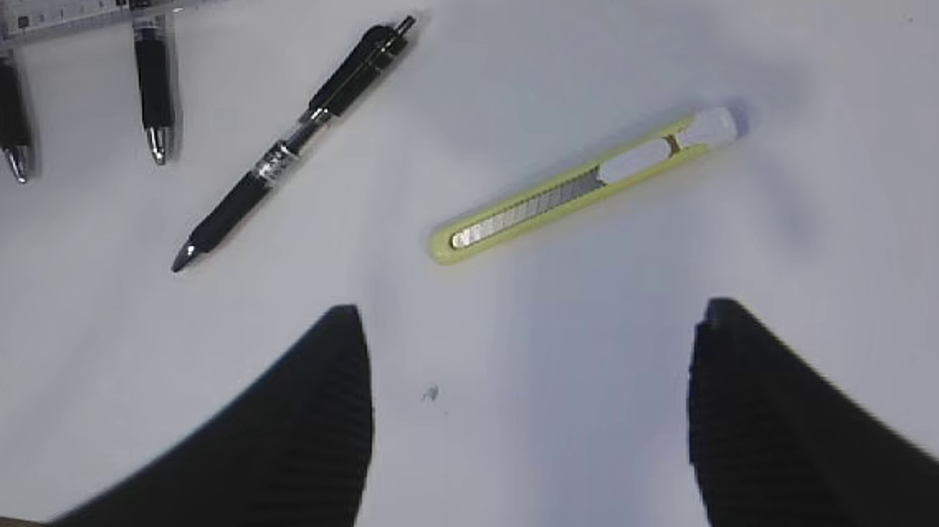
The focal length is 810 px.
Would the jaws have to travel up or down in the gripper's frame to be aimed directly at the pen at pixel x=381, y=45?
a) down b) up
a
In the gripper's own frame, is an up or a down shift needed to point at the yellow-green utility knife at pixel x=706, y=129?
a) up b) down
b
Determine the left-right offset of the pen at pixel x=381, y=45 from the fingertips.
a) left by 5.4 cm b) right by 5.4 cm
a
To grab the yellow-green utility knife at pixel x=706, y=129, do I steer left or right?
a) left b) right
b
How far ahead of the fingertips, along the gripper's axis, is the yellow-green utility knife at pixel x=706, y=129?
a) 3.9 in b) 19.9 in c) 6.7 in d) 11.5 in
c
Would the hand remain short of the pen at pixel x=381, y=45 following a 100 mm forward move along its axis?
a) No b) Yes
b
